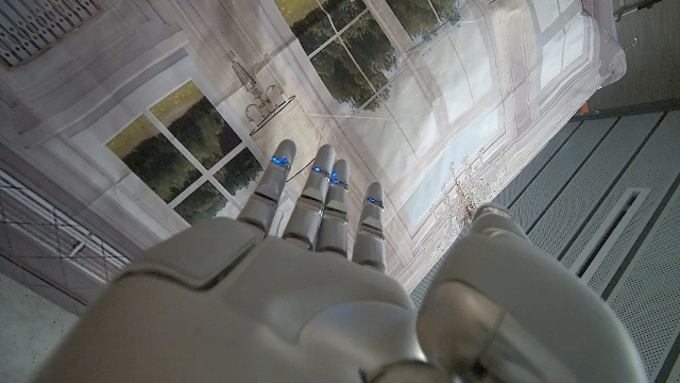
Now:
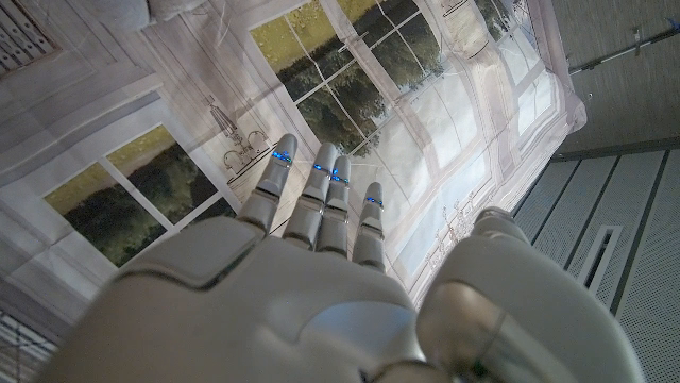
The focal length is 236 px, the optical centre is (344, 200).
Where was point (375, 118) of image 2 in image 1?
[386, 71]
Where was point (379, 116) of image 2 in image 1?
[390, 69]
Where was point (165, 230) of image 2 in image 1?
[200, 174]
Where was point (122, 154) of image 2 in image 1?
[162, 107]
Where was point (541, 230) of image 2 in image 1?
[563, 189]
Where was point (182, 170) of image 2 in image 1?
[211, 122]
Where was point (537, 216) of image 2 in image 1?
[559, 177]
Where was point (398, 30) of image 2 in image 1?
out of view
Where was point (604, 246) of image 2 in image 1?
[626, 208]
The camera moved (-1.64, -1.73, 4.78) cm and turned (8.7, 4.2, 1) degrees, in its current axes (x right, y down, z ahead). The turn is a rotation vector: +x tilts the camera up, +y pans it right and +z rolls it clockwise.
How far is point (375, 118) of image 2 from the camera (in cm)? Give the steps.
In image 1: (386, 71)
Lens distortion: small, but non-square pixels can throw off triangulation
Depth by eye ~ 46.9 cm
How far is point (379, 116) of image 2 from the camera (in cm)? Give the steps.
In image 1: (390, 69)
Lens distortion: small, but non-square pixels can throw off triangulation
Depth by eye ~ 47.1 cm
